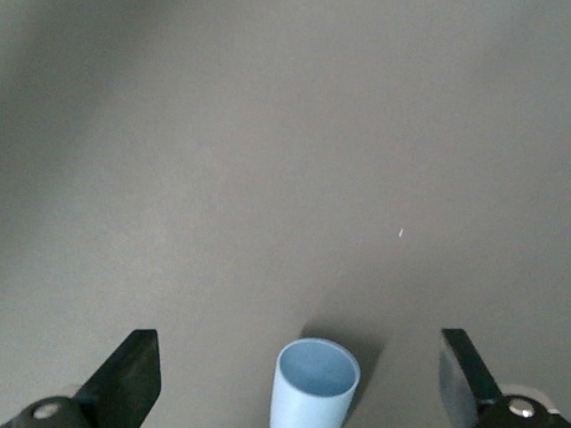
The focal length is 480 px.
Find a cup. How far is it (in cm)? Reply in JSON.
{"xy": [311, 407], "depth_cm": 38.5}
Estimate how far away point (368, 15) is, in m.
0.410
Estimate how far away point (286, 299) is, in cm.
47.5
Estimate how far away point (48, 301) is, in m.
0.499
